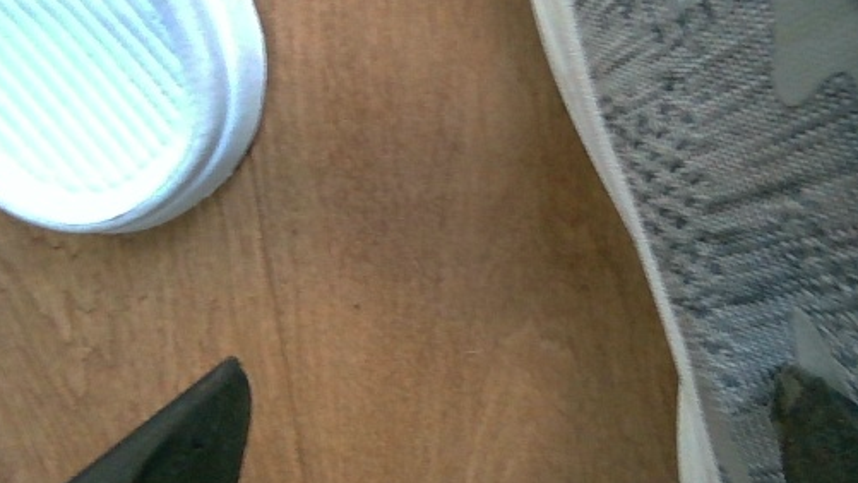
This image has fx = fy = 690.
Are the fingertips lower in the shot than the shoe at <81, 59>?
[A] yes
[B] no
[A]
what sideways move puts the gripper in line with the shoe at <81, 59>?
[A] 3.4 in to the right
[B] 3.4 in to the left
[B]
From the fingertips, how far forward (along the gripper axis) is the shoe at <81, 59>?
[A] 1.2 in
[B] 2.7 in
[B]
